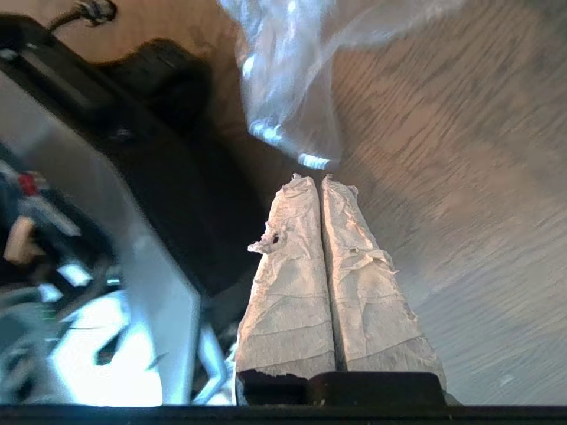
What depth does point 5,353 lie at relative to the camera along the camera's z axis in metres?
0.389

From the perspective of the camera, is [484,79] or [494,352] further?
[494,352]

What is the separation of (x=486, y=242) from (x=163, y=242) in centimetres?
36.7

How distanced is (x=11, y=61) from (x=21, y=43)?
0.040 meters

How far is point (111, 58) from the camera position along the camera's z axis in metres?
0.611

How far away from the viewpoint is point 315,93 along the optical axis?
45.9 centimetres

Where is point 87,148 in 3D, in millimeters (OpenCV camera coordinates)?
(-171, -55, 330)

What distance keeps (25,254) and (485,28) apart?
655 millimetres

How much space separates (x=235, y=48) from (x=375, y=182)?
0.812 feet

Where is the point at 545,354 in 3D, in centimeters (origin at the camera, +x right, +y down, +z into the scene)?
(33.7, 18.3, 48.7)

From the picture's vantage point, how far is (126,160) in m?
0.334

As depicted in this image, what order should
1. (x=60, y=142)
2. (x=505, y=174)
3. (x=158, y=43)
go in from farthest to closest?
(x=158, y=43)
(x=505, y=174)
(x=60, y=142)

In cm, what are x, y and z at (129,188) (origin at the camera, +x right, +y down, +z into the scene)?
(-13.5, -2.1, 33.1)

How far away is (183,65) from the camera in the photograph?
47.1cm

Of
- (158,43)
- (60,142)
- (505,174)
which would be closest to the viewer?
(60,142)

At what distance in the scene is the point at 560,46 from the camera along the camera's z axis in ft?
1.096

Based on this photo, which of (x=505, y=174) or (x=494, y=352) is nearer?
(x=505, y=174)

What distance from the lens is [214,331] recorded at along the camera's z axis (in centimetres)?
45.2

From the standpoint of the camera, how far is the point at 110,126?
356mm

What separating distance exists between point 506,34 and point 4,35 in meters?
0.483

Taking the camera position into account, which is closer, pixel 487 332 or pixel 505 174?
pixel 505 174

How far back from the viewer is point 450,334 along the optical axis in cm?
55.0

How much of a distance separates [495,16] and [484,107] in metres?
0.083
